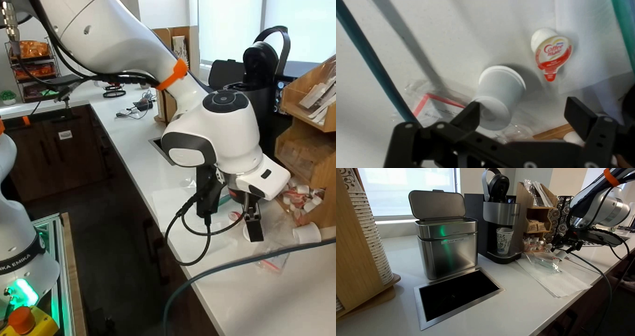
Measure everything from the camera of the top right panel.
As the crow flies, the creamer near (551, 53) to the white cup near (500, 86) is 2 inches.
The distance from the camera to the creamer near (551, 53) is 6 inches.
